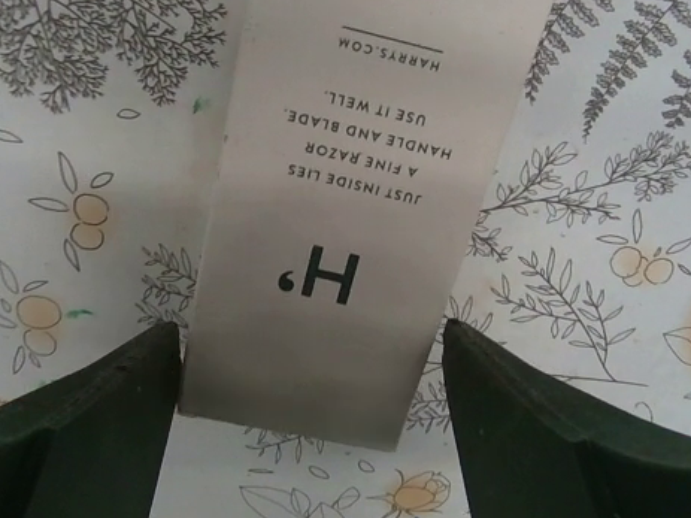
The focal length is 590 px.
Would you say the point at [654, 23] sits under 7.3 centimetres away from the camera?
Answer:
no
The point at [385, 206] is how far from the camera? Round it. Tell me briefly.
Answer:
12 centimetres or so.
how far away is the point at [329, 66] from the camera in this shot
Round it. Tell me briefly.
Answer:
11 centimetres from the camera.
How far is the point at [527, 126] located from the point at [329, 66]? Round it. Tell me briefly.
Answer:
7 centimetres or so.
